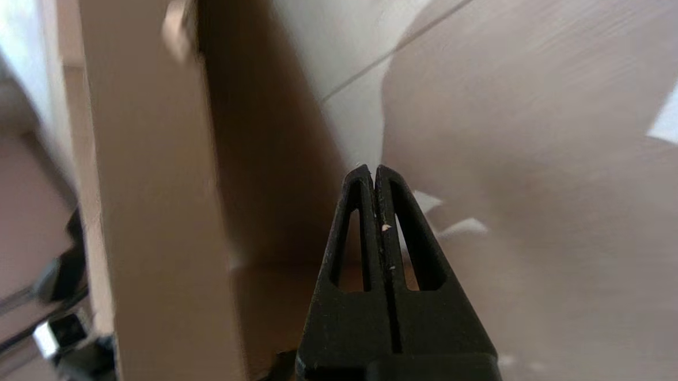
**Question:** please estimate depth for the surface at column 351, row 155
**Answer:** approximately 20.9 cm

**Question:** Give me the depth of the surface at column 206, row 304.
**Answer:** approximately 13.2 cm

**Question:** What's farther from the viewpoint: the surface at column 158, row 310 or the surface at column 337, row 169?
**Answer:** the surface at column 337, row 169

